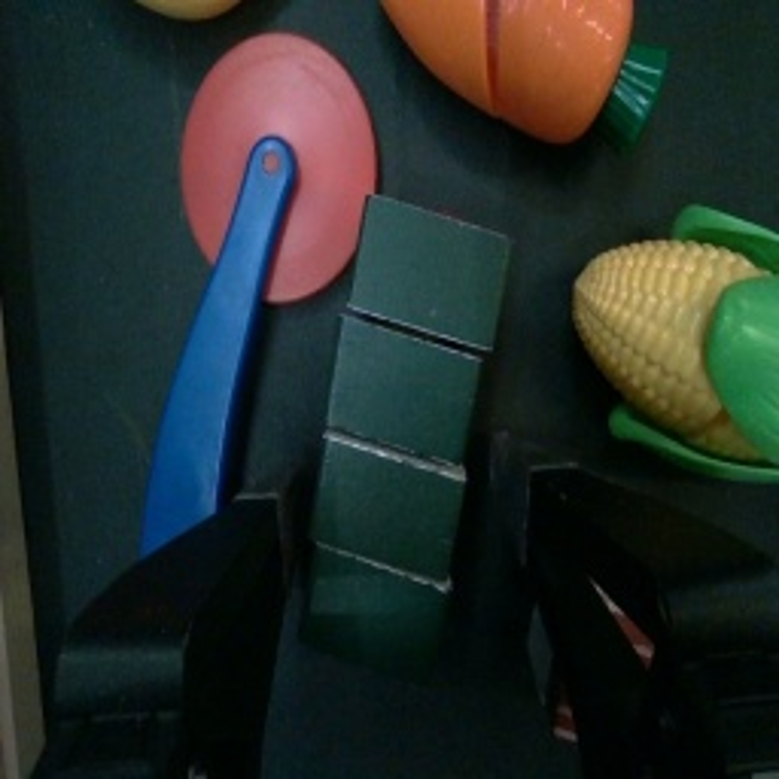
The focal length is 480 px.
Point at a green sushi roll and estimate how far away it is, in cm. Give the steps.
Pixel: (397, 397)
Endpoints: (326, 423), (464, 448)
Size in pixels = √((464 − 326)² + (448 − 423)²) = 140 px
Real size ≈ 3.4 cm
Depth = focal length × real size ÷ size in pixels = 480 × 3.4 ÷ 140 = 11.7 cm
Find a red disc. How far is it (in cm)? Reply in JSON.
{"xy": [327, 159], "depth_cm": 13.6}
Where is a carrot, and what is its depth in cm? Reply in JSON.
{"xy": [515, 56], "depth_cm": 11.5}
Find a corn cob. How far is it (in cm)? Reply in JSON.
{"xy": [680, 330], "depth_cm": 11.0}
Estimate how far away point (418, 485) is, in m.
0.12
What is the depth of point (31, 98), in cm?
14.6
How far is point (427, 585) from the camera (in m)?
0.12
